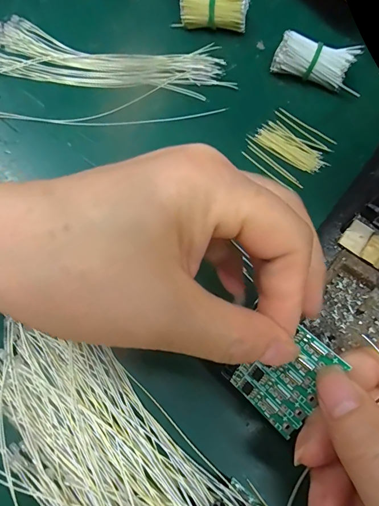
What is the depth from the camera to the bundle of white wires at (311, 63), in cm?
24.0
